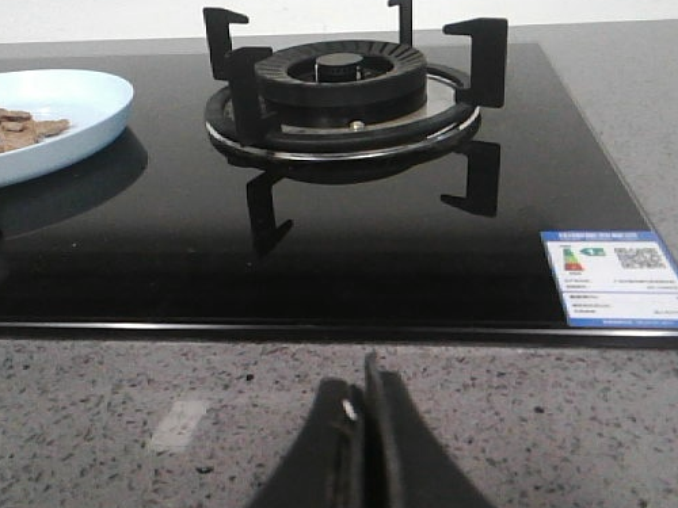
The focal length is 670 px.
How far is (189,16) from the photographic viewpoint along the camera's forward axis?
0.70 meters

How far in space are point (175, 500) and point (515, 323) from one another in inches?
4.82

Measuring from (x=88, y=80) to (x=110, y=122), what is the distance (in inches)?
4.30

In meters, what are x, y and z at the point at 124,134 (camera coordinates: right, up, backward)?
(-0.135, 0.075, -0.422)

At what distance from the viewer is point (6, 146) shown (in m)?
0.39

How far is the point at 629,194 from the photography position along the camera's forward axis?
1.009ft

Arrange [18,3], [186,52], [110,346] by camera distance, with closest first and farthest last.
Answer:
[110,346]
[186,52]
[18,3]

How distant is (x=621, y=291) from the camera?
24.1 cm

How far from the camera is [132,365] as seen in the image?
0.23 meters

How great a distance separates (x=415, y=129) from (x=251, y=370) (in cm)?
19.5

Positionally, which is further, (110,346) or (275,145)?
(275,145)

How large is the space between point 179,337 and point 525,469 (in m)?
0.13

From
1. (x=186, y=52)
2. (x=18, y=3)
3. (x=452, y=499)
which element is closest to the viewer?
(x=452, y=499)

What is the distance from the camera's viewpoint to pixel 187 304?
253 millimetres

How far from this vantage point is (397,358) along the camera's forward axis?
0.743 feet

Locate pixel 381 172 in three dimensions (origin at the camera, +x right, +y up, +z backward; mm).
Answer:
(22, 43, -348)

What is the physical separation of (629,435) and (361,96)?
24.6 centimetres

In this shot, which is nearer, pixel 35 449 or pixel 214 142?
pixel 35 449

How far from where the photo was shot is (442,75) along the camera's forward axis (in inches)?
18.36

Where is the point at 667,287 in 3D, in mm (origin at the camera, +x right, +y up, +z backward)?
(119, -12, -242)

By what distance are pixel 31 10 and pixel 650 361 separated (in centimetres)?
70.8

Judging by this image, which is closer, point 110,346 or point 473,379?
point 473,379

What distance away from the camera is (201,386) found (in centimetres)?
22.0
